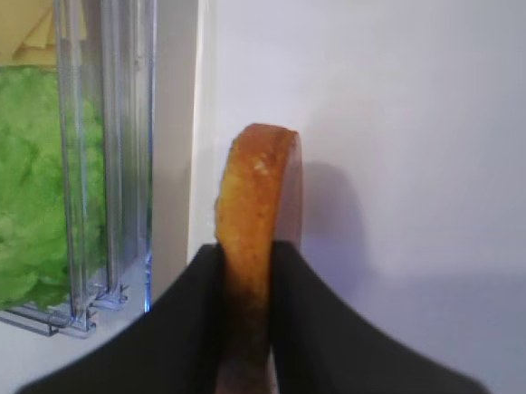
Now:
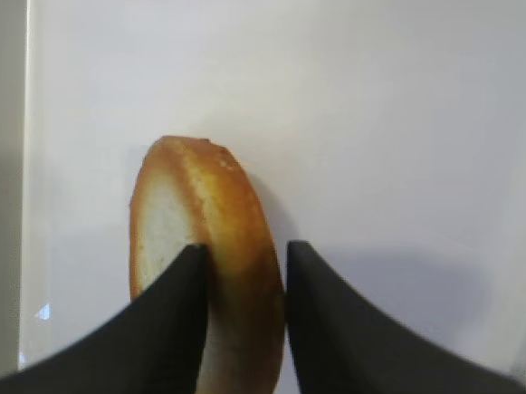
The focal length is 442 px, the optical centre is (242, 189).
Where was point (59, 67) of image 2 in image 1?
[226, 69]
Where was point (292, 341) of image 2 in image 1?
on the gripper
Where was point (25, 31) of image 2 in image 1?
[198, 40]
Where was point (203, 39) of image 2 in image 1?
[363, 29]
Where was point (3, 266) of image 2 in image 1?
[175, 250]
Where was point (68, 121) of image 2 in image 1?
[233, 118]
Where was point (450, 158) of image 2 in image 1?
out of view
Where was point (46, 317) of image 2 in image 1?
hidden
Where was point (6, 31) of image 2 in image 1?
[184, 41]
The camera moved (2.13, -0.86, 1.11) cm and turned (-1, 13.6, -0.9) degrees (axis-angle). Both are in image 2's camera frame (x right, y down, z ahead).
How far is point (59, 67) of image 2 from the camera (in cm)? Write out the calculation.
Same point in image 1: (226, 69)
Lens distortion: small
With the camera's turn undone = (226, 69) rotated by (1, -13.6, 0.9) degrees = (120, 55)
Parallax in x = 120 - 59 = 61 px
Pixels from centre = 120 - 242 = -122 px
Depth = (focal length * move right - pixels from centre * move ahead) / parallax = (442 * 2.13 - (-122) * 1.11) / 61 = (941.46 - (-135.42)) / 61 = 1076.88 / 61 = 17.7 cm
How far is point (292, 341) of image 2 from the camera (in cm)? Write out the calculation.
Same point in image 1: it moves with the camera, so can't triangulate
Depth by eye ~ 11.1 cm
